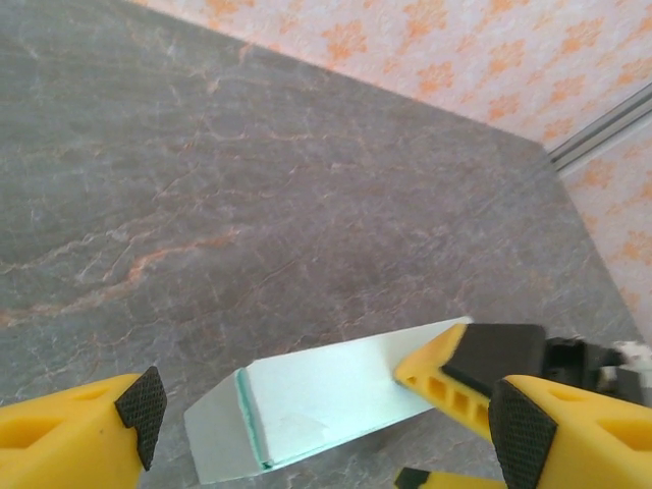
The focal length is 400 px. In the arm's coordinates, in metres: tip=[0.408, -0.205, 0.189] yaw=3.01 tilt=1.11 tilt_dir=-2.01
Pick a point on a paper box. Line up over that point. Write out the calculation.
Paper box: at (335, 392)
Where the gripper would land: (167, 454)
Error right in the picture ≈ 0.048 m
Error up in the picture ≈ 0.018 m
Picture right, in the arm's axes = (cos(yaw), sin(yaw)) = (cos(3.01), sin(3.01)) = (-0.991, 0.131)
Picture up, in the arm's axes = (-sin(yaw), cos(yaw)) = (-0.131, -0.991)
Move = error right · picture right + error up · picture up = 0.048 · (-0.991, 0.131) + 0.018 · (-0.131, -0.991) = (-0.050, -0.012) m
Target = tip + move = (0.408, -0.205) + (-0.050, -0.012) = (0.358, -0.217) m
Distance to move = √((-0.050)² + (-0.012)²) = 0.051 m
Lined up before moving (within 0.02 m)? 0.051 ≥ 0.02, so no
